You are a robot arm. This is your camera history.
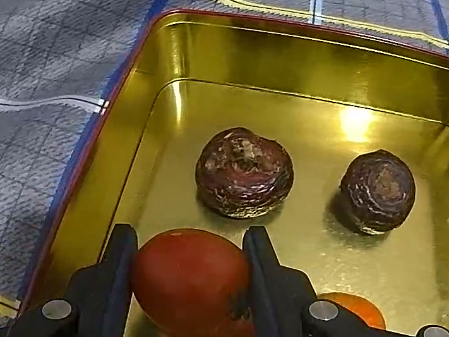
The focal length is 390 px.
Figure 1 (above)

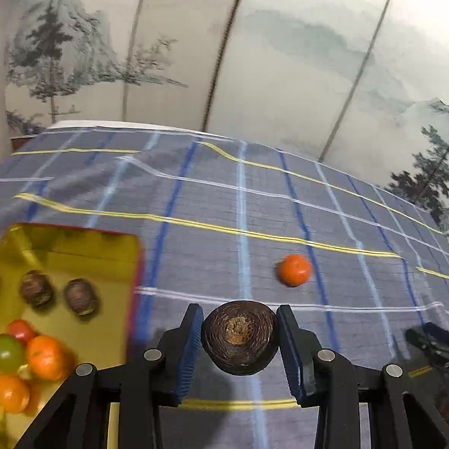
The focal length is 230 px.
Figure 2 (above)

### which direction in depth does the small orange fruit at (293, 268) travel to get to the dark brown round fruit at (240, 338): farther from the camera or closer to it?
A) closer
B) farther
A) closer

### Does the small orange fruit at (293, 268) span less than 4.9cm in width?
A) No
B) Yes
B) Yes

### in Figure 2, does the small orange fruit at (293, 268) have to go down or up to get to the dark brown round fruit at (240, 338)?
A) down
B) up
A) down

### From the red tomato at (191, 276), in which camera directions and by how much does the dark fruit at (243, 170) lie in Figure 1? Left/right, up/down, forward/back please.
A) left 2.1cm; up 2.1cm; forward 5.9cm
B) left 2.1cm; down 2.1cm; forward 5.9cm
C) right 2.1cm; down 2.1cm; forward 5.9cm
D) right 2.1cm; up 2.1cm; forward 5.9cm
D) right 2.1cm; up 2.1cm; forward 5.9cm

